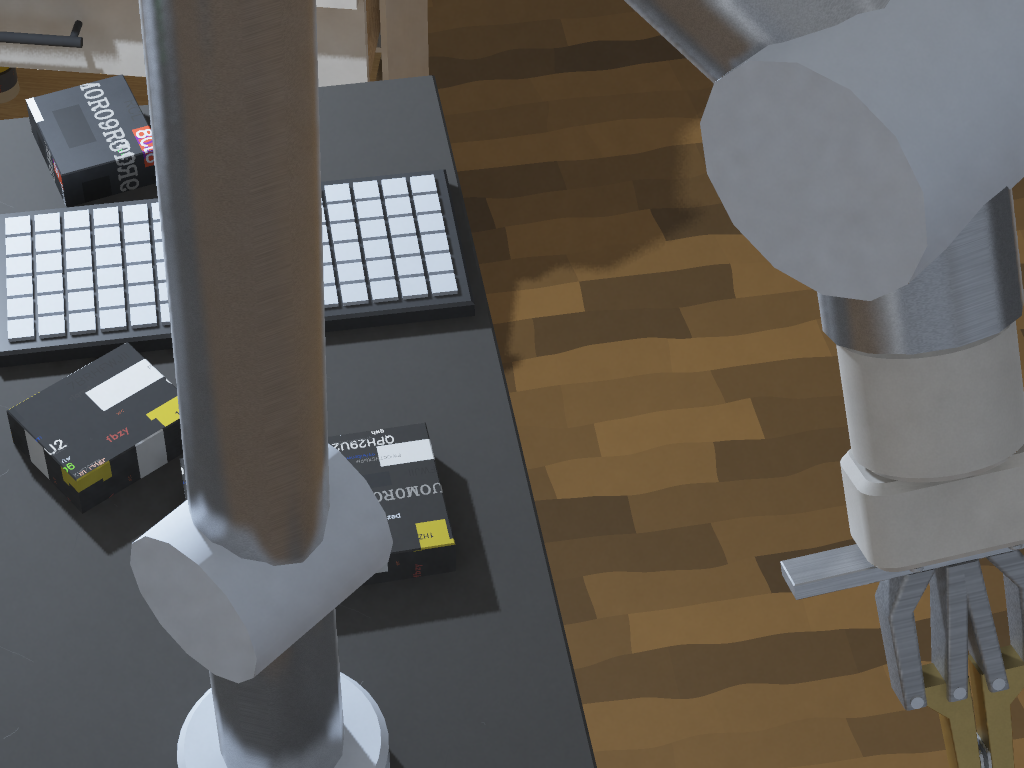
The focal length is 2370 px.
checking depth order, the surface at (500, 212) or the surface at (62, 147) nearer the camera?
the surface at (62, 147)

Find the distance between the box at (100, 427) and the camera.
4.6ft

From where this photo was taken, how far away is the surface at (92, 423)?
4.6ft

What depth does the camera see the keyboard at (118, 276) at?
5.0ft

